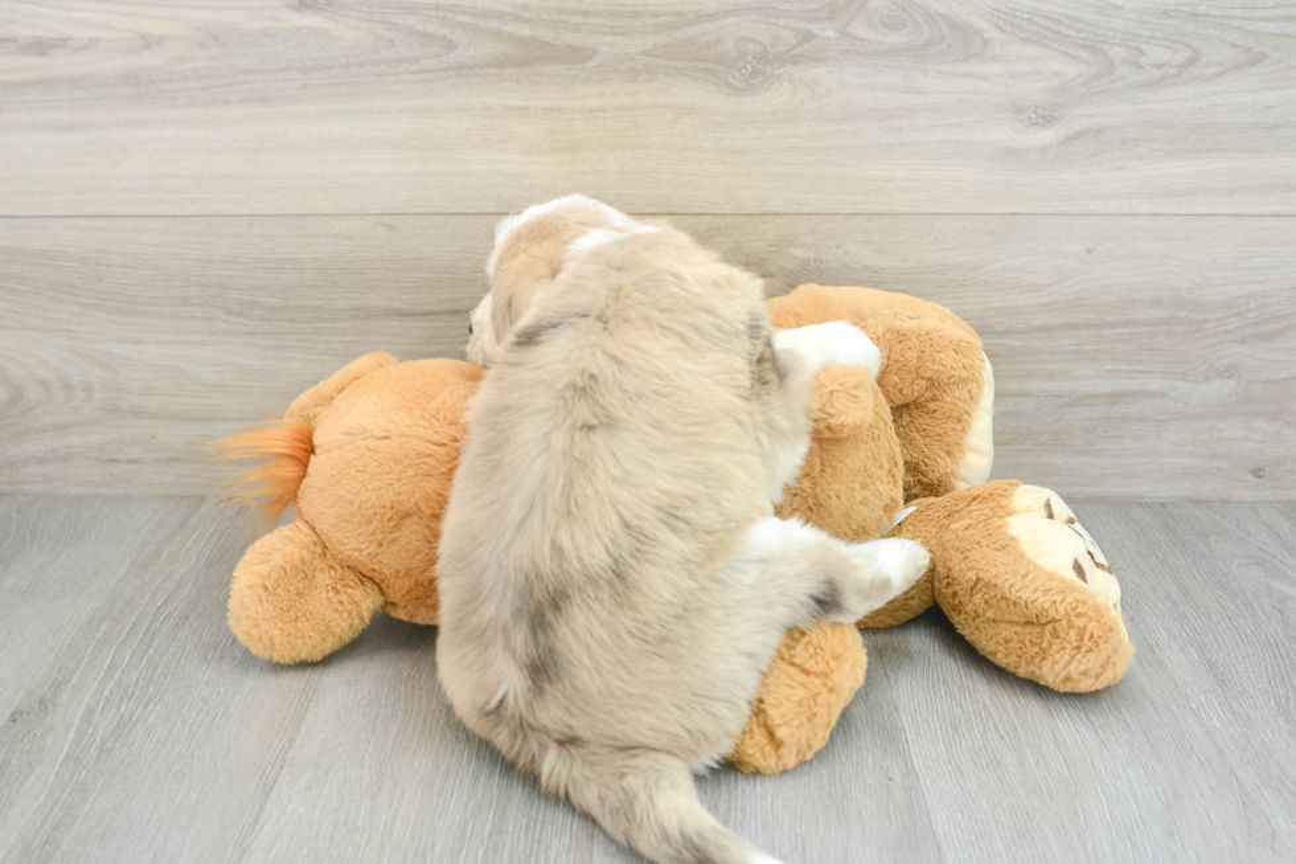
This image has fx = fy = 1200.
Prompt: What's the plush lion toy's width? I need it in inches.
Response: 9.4 inches

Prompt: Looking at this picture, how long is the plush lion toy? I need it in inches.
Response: 17.3 inches

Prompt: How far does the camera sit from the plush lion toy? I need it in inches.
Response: 24.4 inches

